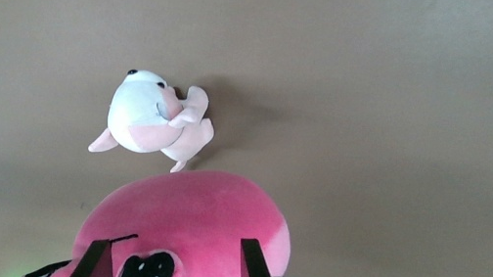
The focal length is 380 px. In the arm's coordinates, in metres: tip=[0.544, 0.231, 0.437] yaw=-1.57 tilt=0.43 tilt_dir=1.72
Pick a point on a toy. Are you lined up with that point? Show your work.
Toy: pixel (198, 249)
Where the gripper would land: (226, 201)
Gap right in the image ≈ -0.005 m
Gap up in the image ≈ -0.017 m
Image right, in the arm's axes = (cos(yaw), sin(yaw)) = (cos(-1.57), sin(-1.57)) = (0.001, -1.000)
Image up, in the arm's axes = (-sin(yaw), cos(yaw)) = (1.000, 0.001)
Move = gap right × image right + gap up × image up = -0.005 × (0.001, -1.000) + (-0.017) × (1.000, 0.001) = (-0.017, 0.005) m
Target = tip + move = (0.544, 0.231) + (-0.017, 0.005) = (0.527, 0.236) m
Distance to move = √((-0.017)² + 0.005²) = 0.018 m
Lined up (within 0.02 m)? 0.018 < 0.02, so yes
